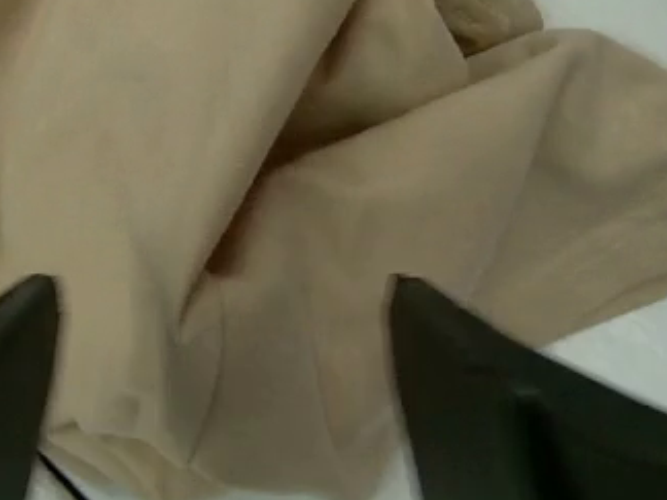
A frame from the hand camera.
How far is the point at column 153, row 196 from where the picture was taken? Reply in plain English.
21.0 cm or so.

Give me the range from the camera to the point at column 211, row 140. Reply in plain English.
It's roughly 21.0 cm from the lens.

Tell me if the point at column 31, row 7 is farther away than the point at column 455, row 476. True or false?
true

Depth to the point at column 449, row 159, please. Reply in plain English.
Roughly 21.9 cm from the viewpoint.

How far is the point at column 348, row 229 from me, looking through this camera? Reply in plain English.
Somewhere near 21.8 cm.

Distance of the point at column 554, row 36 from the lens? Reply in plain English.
The depth is 23.1 cm.

